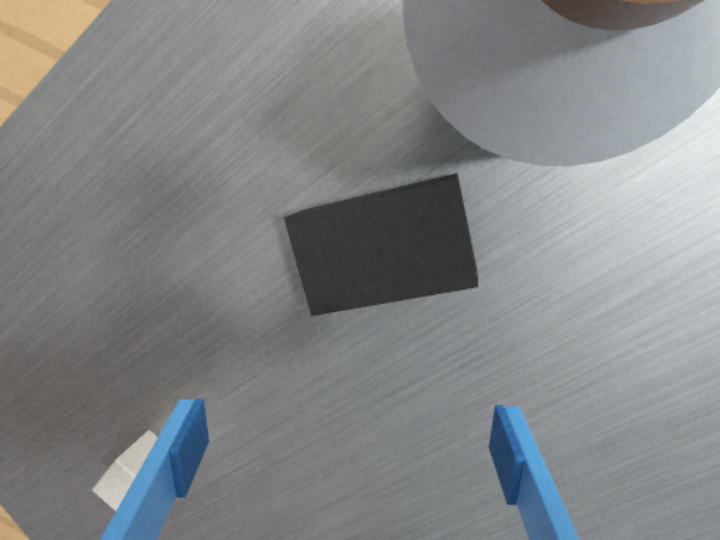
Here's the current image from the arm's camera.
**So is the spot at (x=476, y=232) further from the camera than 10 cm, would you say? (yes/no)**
Yes

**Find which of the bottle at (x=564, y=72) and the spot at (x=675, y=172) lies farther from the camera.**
The spot at (x=675, y=172)

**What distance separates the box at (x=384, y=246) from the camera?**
20.9 cm

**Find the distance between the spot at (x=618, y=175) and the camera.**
20.8 cm

